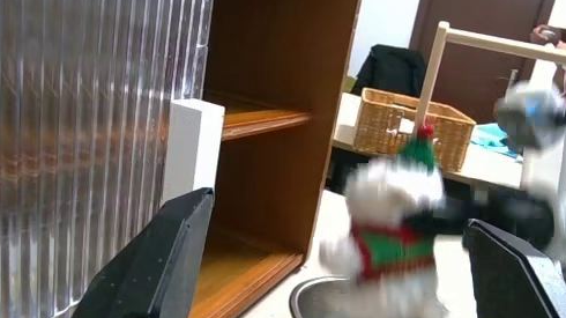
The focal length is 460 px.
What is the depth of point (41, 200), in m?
0.178
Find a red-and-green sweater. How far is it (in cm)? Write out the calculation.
Pixel: (394, 251)
Edge pixels: (360, 253), (434, 239)
Apparent size = √((434 - 360)² + (253 - 239)²) = 75 px
Real size ≈ 5.0 cm
Depth = focal length × real size / apparent size = 460 × 5.0 / 75 = 30.7 cm
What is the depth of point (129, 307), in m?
0.068
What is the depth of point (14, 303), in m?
0.179
